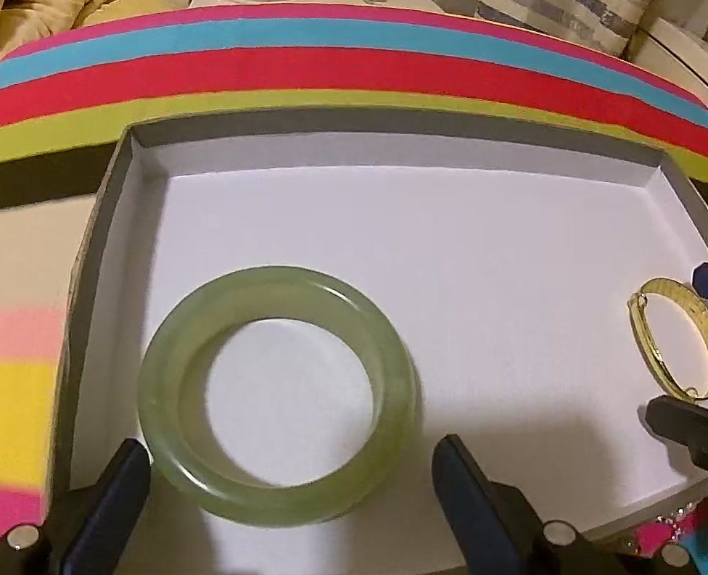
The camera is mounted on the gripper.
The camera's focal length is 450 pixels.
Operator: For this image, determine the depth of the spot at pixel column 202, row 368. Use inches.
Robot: approximately 5.2 in
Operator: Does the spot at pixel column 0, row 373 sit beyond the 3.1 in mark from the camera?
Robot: yep
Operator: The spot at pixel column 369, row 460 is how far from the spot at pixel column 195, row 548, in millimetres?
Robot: approximately 54 mm
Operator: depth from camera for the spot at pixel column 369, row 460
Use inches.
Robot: approximately 4.4 in
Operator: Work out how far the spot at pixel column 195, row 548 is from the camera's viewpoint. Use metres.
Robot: approximately 0.101 m
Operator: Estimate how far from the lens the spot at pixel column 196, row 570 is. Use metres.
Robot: approximately 0.097 m
